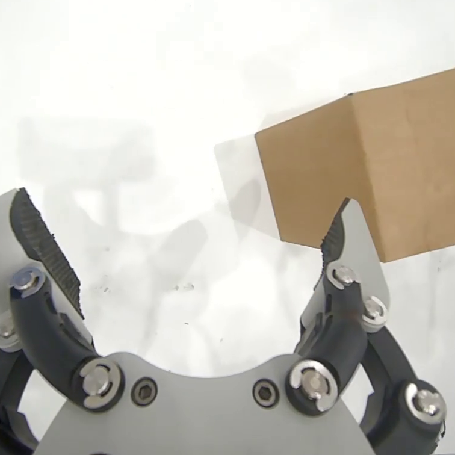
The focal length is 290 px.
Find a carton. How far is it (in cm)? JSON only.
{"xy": [405, 173], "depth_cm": 12.9}
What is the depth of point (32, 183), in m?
0.148
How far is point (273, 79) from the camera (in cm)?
20.9
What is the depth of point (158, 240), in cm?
17.4
